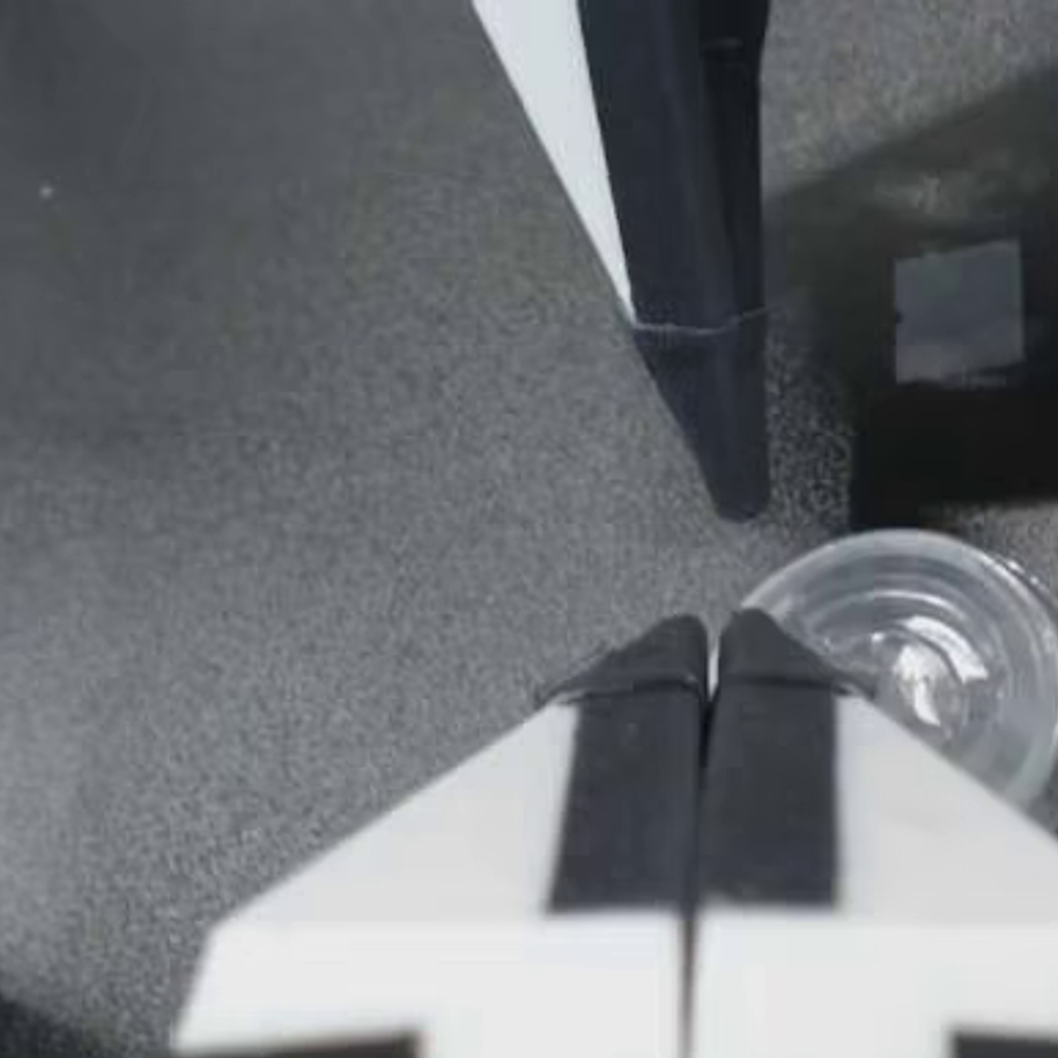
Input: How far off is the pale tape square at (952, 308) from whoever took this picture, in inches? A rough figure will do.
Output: Estimated at 10 inches.
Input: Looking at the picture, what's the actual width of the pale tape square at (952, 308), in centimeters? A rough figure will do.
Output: My estimate is 2 centimeters.
